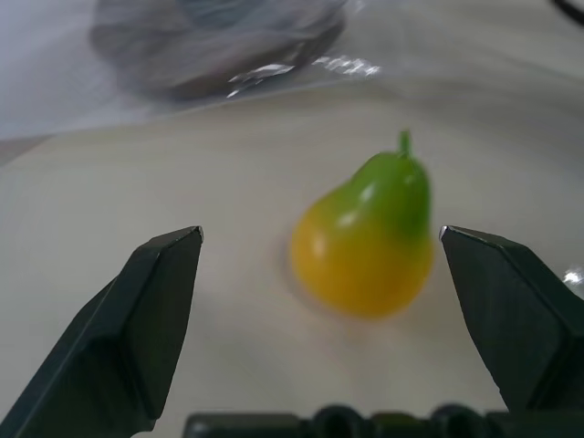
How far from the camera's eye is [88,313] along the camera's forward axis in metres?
0.06

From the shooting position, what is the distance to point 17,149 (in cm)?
22.3

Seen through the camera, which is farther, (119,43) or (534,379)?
(119,43)

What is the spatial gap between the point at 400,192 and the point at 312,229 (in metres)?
0.04

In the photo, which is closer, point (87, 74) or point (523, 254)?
point (523, 254)

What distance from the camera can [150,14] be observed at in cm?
29.7

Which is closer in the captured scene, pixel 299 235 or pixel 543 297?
pixel 543 297

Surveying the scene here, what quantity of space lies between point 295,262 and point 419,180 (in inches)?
2.29

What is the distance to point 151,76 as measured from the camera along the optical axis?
10.16 inches

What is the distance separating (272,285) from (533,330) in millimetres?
111

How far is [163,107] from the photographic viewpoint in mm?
249

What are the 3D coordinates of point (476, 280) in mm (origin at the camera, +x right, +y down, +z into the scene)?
(44, 14, 85)

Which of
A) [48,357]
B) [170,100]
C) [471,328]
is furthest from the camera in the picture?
[170,100]

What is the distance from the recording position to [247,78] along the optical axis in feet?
0.87

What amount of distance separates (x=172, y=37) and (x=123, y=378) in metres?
0.28

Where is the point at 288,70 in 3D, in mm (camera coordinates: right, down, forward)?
(-1, -115, 275)

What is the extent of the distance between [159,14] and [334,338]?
29.7 cm

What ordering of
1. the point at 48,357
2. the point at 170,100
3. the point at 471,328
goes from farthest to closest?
1. the point at 170,100
2. the point at 471,328
3. the point at 48,357

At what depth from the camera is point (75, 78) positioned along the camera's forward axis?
25.7cm

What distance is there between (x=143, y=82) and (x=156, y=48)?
1.45 inches

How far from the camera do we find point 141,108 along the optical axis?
24.6 centimetres

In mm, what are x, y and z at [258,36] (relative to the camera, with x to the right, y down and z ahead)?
(-24, -137, 265)

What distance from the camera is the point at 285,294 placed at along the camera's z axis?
0.16 metres
